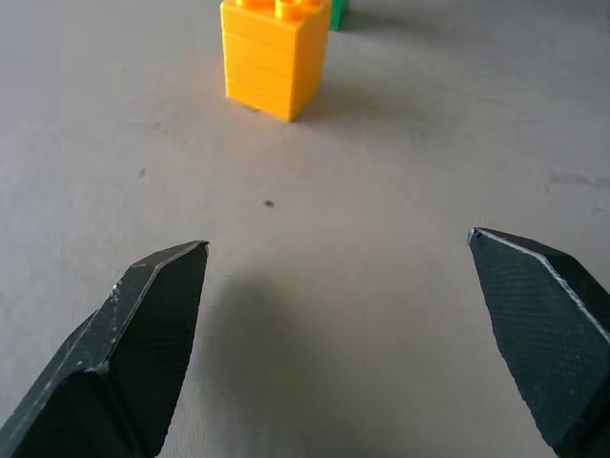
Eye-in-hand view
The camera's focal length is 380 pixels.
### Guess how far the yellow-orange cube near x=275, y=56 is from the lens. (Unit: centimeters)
14.0

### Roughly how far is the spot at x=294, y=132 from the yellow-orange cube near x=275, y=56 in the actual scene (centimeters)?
3.0

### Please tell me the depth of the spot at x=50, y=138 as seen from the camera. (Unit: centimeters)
14.0

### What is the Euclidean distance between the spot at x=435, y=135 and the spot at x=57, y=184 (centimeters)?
14.7

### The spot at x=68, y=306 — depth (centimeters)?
10.1

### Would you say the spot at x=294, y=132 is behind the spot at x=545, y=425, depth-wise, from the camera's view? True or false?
True.

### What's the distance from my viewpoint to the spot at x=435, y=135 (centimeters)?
16.2

